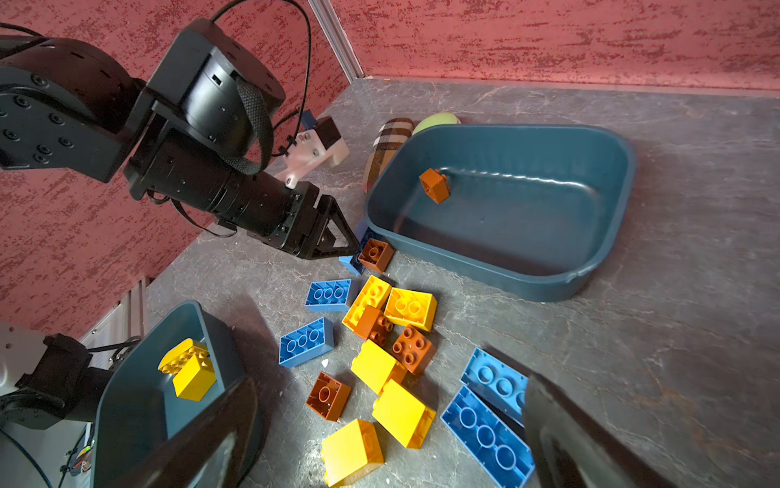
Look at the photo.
Q1. Which would a lidar pulse from the camera bounce back from later: the blue brick at column 331, row 295 or the blue lego at column 494, row 444?
A1. the blue brick

Q2. Which would a lidar pulse from the camera bounce back from later: the blue lego at column 494, row 444 or the blue brick at column 331, row 295?
A2. the blue brick

Q3. If you subtract the horizontal image position of the blue brick at column 331, row 295 from that of the blue lego at column 494, row 444, measured from the left edge, is the result positive?
A3. yes

Q4. A list of the two items meant to run from left to right was accidentally written right to left. Which item heads that mistaken list, the blue brick at column 331, row 295 or the blue lego at column 494, row 444?
A4. the blue lego

Q5. If a level laser beam moves upward across the image from its bottom, which of the blue brick at column 331, row 295 or the yellow brick at column 402, row 414 does it cross first?
A5. the yellow brick

